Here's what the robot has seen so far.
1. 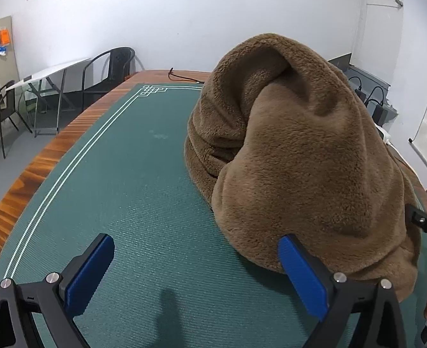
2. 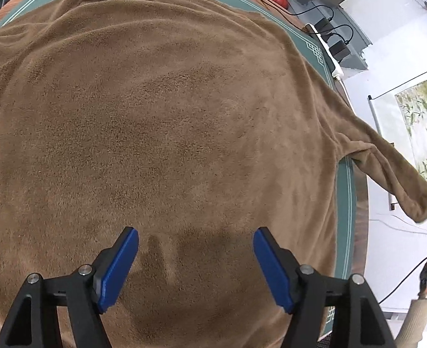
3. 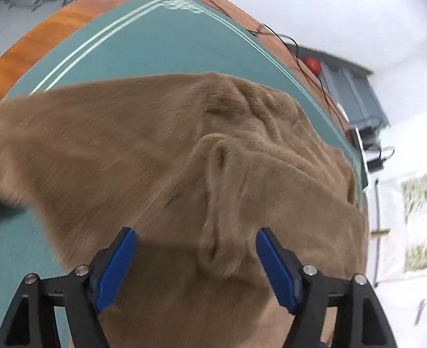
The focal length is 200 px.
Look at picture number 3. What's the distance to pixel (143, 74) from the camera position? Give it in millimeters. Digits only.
185
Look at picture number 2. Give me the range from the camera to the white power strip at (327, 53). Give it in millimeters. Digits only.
469
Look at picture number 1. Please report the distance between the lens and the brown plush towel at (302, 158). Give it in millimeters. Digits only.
111
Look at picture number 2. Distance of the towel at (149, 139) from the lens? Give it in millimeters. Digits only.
177
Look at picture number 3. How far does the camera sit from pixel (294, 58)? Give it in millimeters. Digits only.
466
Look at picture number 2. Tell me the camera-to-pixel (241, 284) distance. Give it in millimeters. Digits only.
185
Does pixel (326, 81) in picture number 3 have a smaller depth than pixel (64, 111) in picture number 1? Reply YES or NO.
YES
